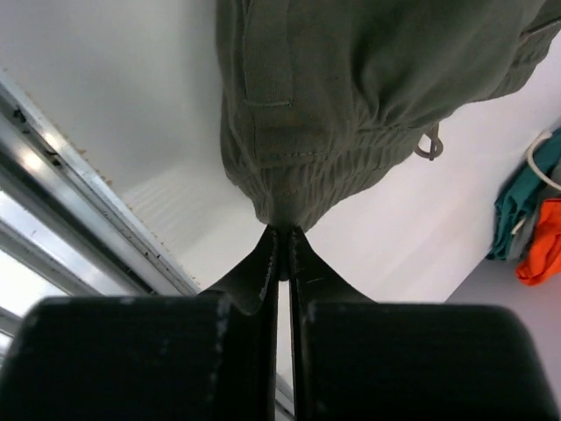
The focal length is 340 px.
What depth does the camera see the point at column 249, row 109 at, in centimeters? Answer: roughly 12.8cm
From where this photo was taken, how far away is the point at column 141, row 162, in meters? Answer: roughly 0.181m
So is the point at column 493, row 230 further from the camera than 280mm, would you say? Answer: yes
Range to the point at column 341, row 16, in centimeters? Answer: roughly 12.5cm
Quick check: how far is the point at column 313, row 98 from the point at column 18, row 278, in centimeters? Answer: roughly 16.0cm
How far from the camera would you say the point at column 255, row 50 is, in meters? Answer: roughly 0.119m
